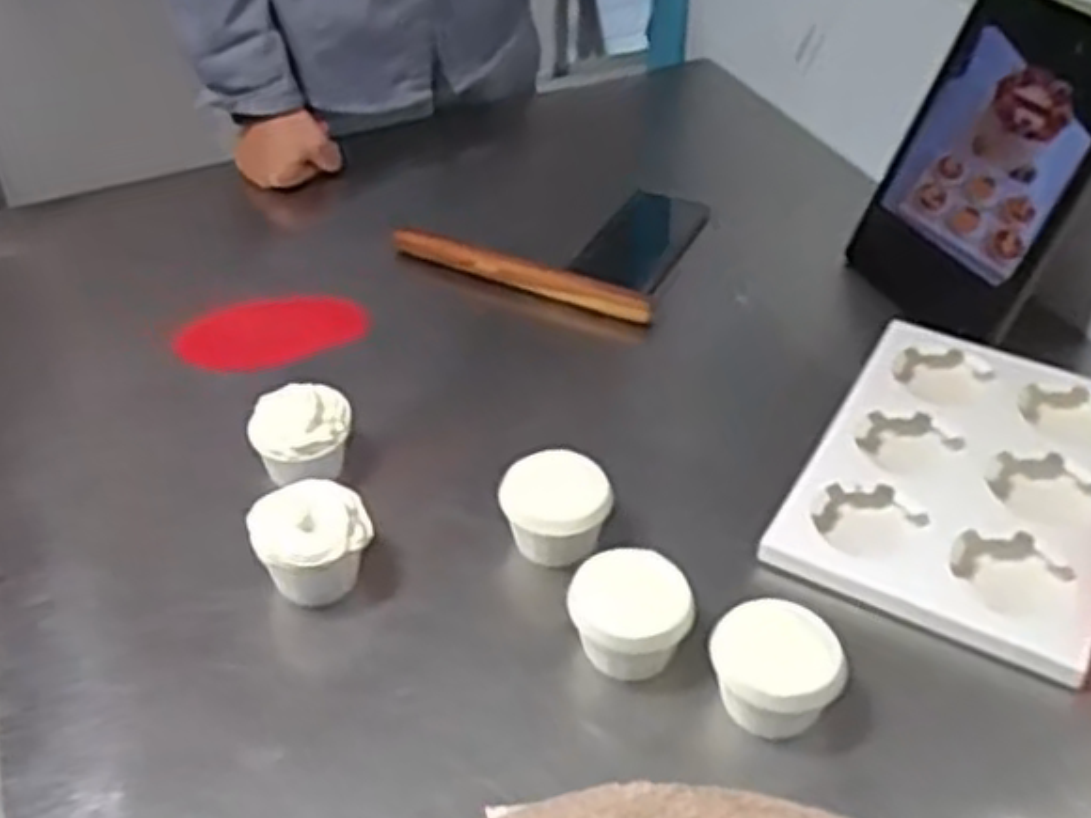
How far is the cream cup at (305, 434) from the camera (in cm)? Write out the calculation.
Endpoints: (245, 431), (352, 431)
True size: about 7.2 cm
Size in the image = 352 - 245 = 107 px
Focal length: about 1180 px
Distance = focal length * true size / size in the image = 1180 * 7.2 / 107 = 79.4 cm
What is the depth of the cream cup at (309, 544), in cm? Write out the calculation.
Endpoints: (310, 478), (310, 609)
True size: about 8.0 cm
Size in the image = 609 - 478 = 131 px
Distance = focal length * true size / size in the image = 1180 * 8.0 / 131 = 72.1 cm
